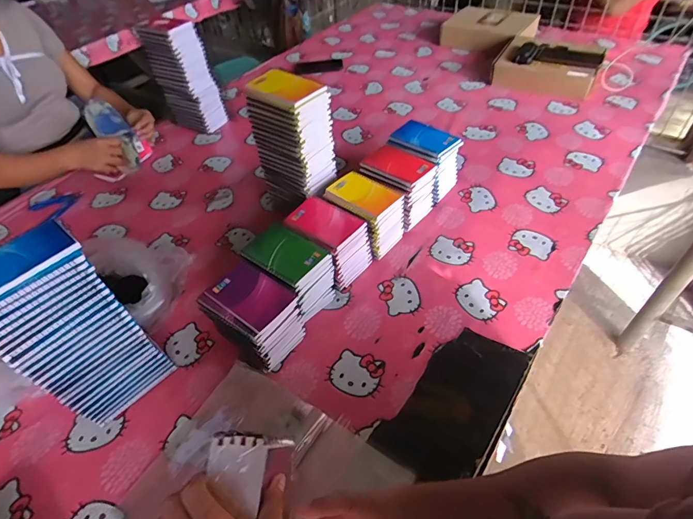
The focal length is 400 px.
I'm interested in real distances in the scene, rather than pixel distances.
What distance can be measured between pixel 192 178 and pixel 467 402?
852 millimetres

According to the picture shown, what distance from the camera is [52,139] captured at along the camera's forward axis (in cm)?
108.6

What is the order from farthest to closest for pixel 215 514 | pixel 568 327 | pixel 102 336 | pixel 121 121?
pixel 568 327 > pixel 121 121 > pixel 102 336 > pixel 215 514

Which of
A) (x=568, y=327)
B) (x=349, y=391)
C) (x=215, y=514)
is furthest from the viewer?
(x=568, y=327)

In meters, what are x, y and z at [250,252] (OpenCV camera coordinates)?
(-0.161, -0.012, 0.682)

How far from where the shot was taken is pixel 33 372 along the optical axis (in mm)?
506

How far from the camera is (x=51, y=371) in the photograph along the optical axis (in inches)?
20.55

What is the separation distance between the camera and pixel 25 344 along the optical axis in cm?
48.3

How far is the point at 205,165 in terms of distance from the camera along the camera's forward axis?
1.094m

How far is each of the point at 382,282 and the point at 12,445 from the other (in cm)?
64.7

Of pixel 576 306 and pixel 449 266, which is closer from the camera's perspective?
pixel 449 266

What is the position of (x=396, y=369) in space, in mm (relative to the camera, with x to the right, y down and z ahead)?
(81, 176, 647)

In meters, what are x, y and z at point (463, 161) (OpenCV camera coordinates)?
(0.286, -0.239, 0.987)

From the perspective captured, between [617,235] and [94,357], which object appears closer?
[94,357]

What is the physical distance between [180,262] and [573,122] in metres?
1.103

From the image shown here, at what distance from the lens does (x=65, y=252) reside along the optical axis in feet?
1.548

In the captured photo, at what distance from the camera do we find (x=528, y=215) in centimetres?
87.3

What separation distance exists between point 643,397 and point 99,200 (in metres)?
1.943

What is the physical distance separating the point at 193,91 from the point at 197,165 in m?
0.213

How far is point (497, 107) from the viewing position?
47.32 inches

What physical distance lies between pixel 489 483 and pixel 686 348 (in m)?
1.748

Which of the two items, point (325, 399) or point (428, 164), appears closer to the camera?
point (325, 399)

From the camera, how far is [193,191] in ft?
3.338
